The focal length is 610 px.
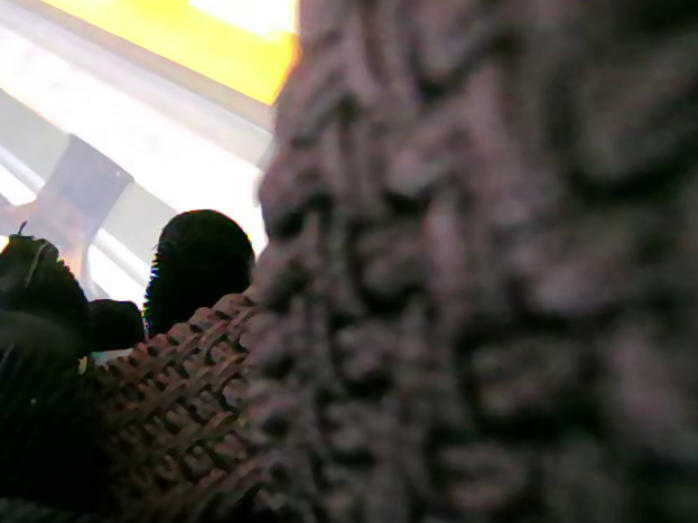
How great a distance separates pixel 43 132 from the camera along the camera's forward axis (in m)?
0.631

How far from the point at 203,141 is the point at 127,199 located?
9.3 cm

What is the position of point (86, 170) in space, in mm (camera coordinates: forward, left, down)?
(589, 265, -94)

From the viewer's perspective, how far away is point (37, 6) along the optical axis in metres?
0.688

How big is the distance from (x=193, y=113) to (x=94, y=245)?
0.514 feet

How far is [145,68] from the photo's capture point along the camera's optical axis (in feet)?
1.961

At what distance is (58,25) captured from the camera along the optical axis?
0.666 metres

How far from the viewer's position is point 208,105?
0.556 meters

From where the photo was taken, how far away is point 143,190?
21.80 inches

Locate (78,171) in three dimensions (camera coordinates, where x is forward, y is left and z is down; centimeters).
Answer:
(59.3, 27.5, -9.4)

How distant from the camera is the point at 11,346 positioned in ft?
0.239

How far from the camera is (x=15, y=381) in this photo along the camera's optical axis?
0.068 meters

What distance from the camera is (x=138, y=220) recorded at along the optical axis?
1.790 ft

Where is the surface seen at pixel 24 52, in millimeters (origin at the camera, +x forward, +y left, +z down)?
(678, 383, -253)
